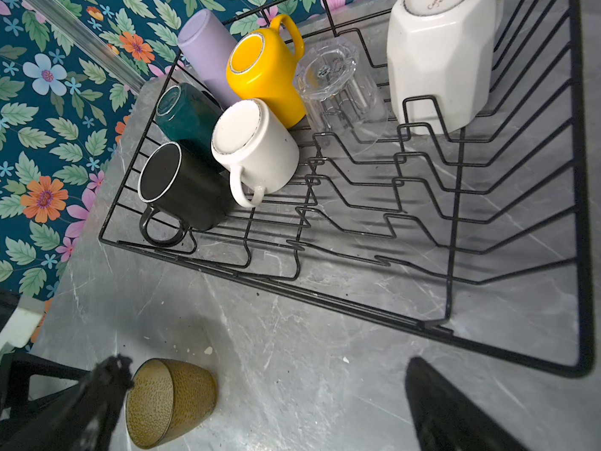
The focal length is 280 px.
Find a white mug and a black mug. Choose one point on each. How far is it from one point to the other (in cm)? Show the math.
White mug: at (255, 147), depth ≈ 30.5 cm
Black mug: at (181, 188), depth ≈ 33.9 cm
Gap in the image plane ≈ 9.7 cm
Depth gap = 33.9 - 30.5 = 3.4 cm
Straight-line distance = √(gap in the image plane² + depth gap²) = √(9.7² + 3.4²) = 10.3 cm
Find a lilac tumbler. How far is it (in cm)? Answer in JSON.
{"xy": [206, 42], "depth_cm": 37.3}
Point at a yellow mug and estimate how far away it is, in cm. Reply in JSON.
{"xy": [260, 69], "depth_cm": 32.0}
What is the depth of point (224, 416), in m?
0.322
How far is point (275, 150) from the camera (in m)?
0.325
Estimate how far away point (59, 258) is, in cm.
71.4
